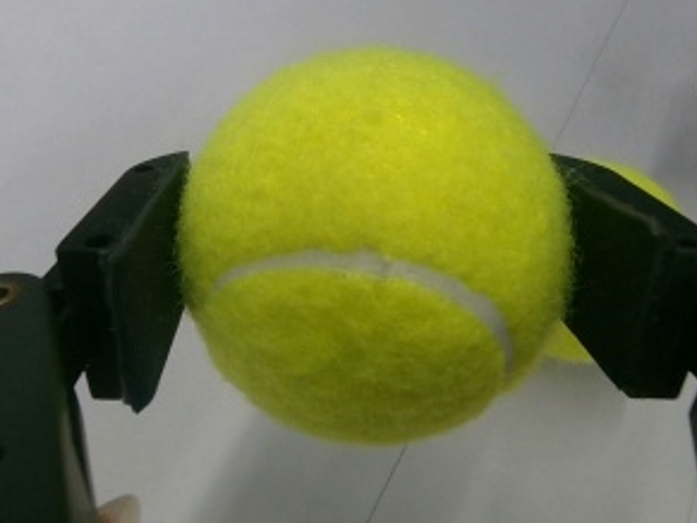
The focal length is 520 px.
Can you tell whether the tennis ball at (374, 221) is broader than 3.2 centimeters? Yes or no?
Yes.
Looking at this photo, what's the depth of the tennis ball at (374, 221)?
About 7.1 centimeters.
